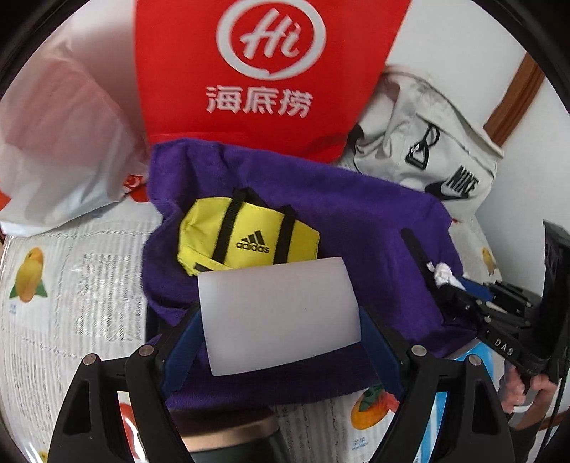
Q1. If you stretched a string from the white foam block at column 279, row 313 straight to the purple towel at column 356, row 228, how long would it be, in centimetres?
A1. 16.3

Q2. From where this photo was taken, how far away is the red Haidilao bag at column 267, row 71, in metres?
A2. 0.139

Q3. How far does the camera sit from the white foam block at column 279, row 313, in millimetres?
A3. 102

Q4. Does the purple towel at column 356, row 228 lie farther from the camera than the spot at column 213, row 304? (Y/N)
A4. Y

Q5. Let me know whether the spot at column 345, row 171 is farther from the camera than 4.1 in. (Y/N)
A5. Y

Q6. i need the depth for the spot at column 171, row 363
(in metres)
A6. 0.066

